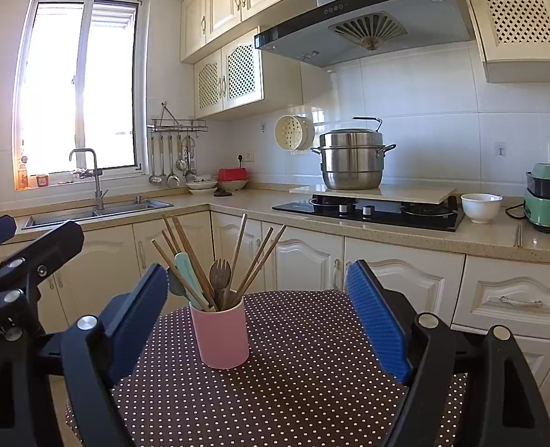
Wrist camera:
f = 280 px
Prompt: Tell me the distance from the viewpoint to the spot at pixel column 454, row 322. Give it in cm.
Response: 68.2

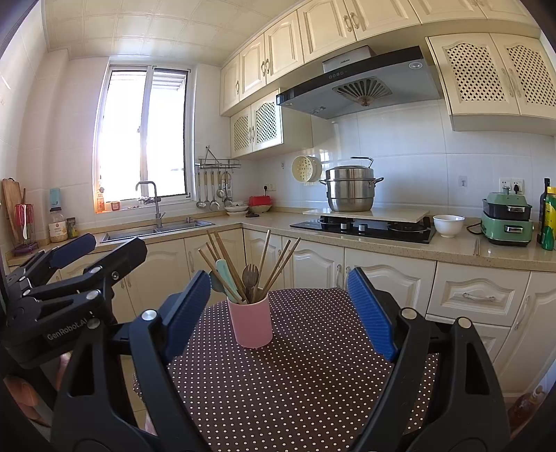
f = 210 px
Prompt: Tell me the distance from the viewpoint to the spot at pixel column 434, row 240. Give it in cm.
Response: 70.2

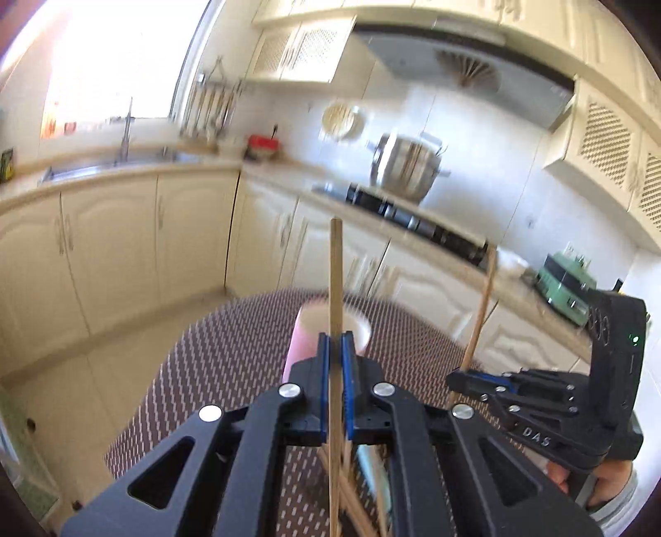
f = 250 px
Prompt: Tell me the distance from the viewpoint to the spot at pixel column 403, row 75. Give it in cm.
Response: 104.3

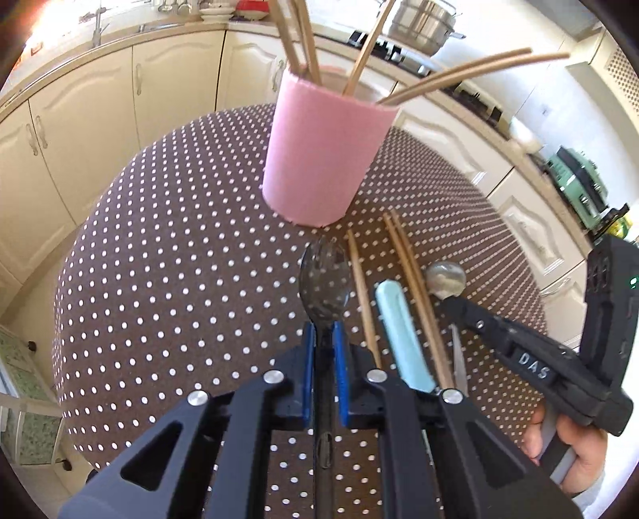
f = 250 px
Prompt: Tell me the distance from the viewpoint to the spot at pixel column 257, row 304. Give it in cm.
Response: 15.2

